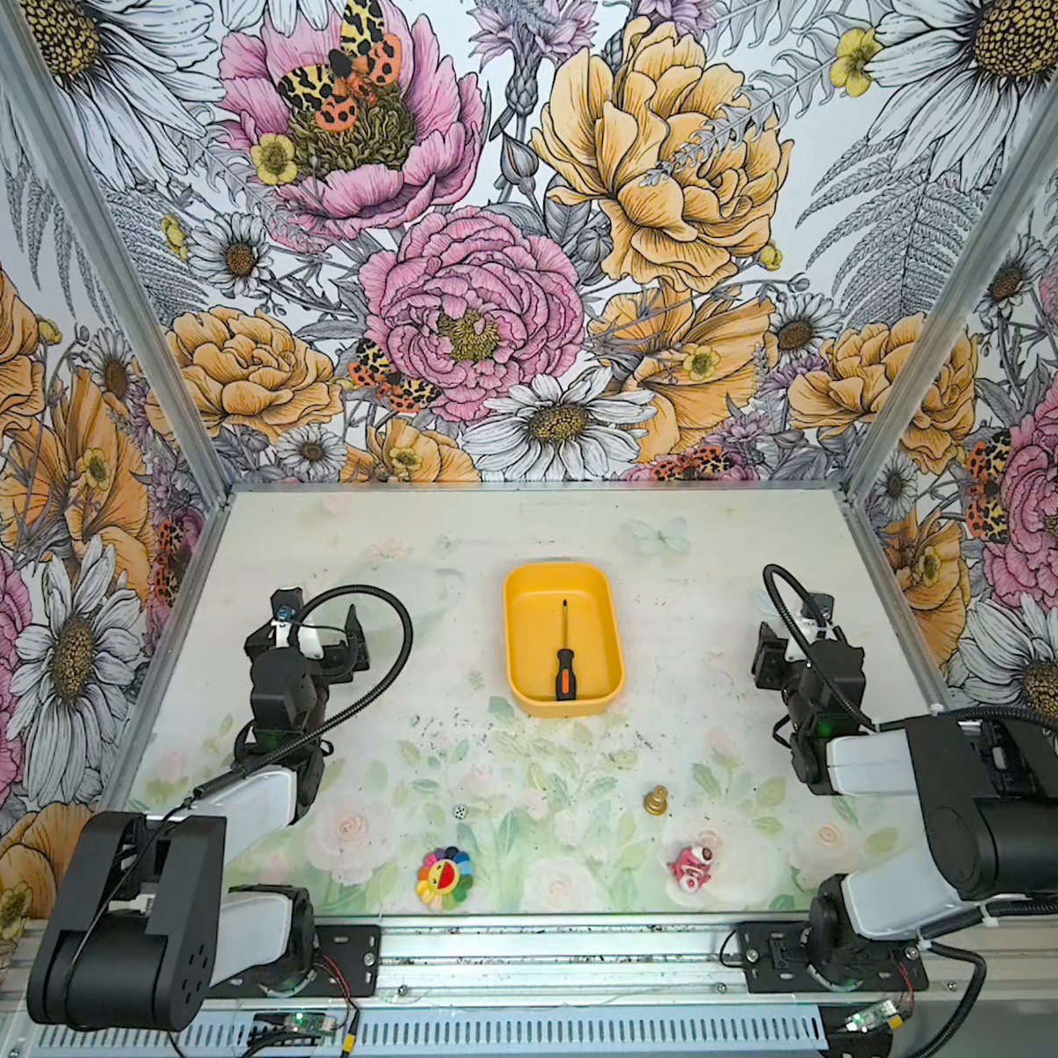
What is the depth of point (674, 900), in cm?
79.6
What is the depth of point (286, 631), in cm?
74.8
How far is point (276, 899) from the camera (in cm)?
63.7
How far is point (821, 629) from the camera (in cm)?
80.0
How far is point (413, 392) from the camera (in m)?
1.122
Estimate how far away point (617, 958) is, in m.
0.768
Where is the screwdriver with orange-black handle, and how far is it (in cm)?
(566, 689), 94.4 cm
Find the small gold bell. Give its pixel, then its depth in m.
(655, 803), 0.850 m
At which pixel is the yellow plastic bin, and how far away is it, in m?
(534, 614), 1.054 m
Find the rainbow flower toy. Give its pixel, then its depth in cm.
(445, 875), 79.9 cm
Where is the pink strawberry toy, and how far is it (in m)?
(691, 866), 0.778 m
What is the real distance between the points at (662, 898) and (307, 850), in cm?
43.9
